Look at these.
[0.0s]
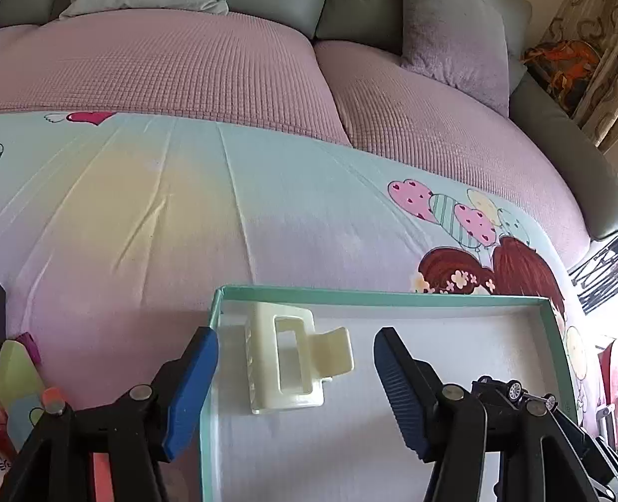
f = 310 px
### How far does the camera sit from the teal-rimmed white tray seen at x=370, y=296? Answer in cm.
17.0 cm

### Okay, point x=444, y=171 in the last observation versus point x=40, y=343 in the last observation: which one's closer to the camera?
Point x=40, y=343 in the last observation

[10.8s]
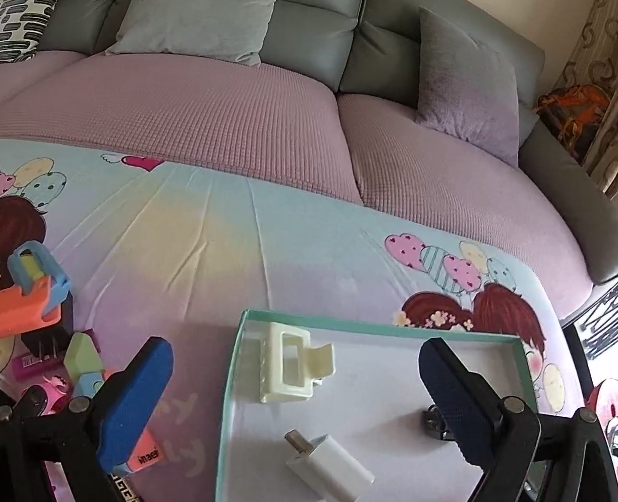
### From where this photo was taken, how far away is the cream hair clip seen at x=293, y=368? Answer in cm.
19.3 cm

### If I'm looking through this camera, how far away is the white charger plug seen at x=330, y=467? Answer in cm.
14.1 cm

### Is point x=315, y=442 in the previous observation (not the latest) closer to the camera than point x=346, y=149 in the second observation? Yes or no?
Yes

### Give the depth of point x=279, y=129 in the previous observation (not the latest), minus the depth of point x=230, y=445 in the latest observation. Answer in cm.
15.6 cm

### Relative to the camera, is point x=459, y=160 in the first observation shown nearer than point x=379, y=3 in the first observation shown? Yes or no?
Yes

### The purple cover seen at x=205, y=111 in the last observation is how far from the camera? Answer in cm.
43.3 cm

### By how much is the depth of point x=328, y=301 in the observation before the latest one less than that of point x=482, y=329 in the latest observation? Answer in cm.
13.1 cm

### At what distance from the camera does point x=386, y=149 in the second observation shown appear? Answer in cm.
54.7 cm

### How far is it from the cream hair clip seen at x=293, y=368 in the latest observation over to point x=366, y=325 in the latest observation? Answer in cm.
6.9 cm

